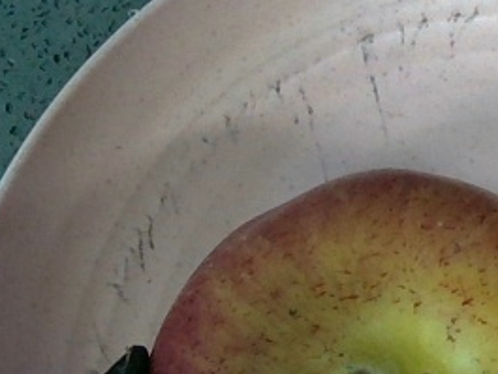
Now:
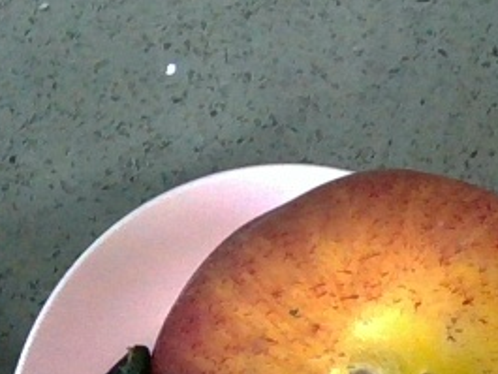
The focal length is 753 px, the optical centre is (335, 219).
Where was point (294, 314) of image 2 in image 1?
moved
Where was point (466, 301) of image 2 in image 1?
moved
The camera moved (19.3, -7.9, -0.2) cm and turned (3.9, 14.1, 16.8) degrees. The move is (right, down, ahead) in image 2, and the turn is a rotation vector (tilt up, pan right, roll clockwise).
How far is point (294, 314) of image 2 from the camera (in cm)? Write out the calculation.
Match in image 1: it moved, so can't triangulate
Depth by eye: about 8.8 cm
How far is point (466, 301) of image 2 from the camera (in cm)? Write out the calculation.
Match in image 1: it moved, so can't triangulate
Depth by eye: about 8.7 cm
